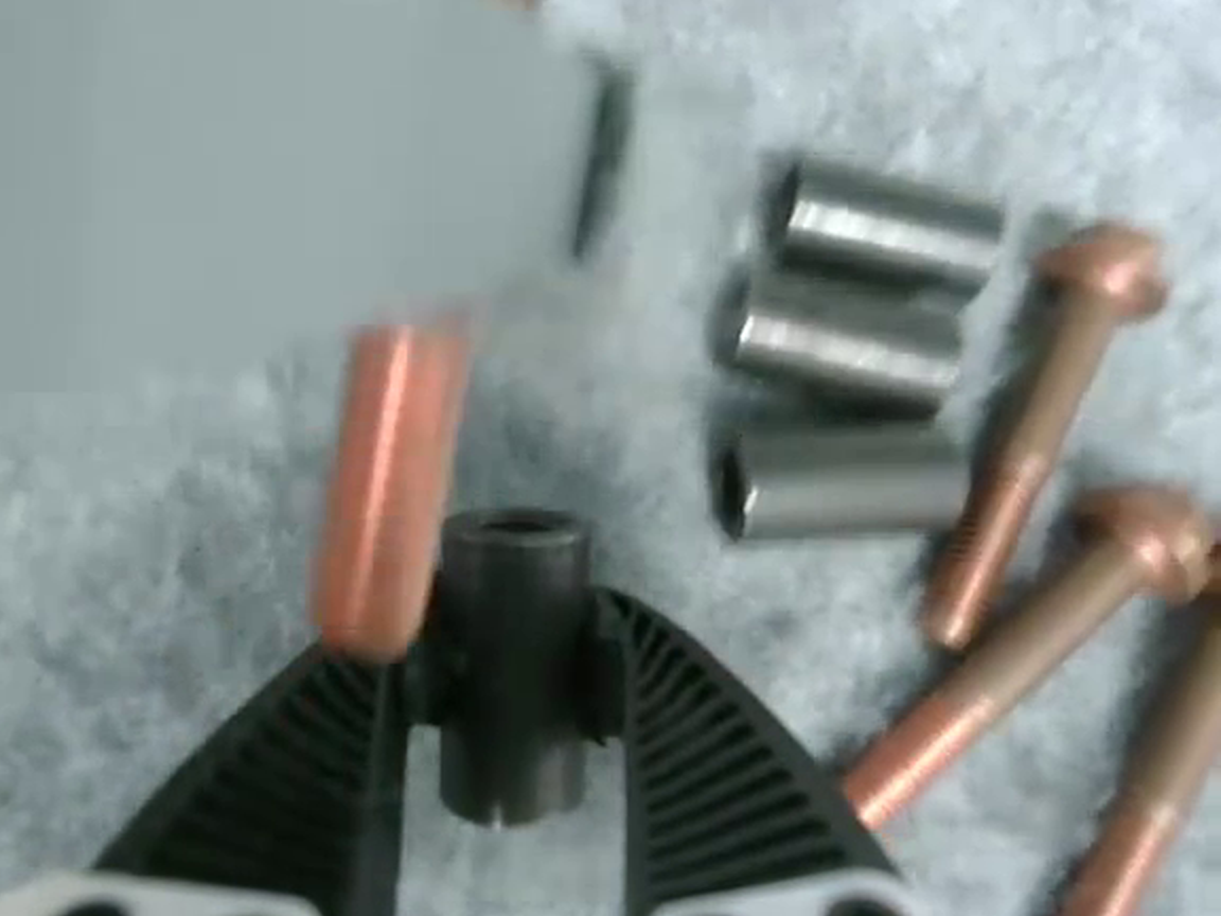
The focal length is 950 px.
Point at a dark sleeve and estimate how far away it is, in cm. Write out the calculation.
Pixel: (507, 713)
Endpoints: (520, 509), (520, 823)
Size in the image = 823 - 509 = 314 px
Physical size ≈ 3.7 cm
Distance = focal length · physical size / size in the image = 950 · 3.7 / 314 = 11.2 cm
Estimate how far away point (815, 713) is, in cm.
14.0
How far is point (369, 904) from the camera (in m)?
0.084
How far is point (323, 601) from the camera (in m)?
0.076
